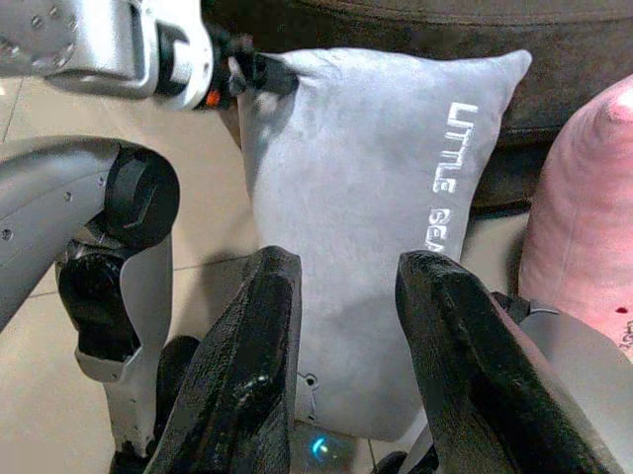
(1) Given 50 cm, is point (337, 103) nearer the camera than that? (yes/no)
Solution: yes
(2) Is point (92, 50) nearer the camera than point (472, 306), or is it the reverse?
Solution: point (472, 306)
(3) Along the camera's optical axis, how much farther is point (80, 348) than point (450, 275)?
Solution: 29.4 cm
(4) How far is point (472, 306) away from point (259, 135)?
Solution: 32.0 cm
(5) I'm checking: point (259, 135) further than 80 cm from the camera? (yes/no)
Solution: no
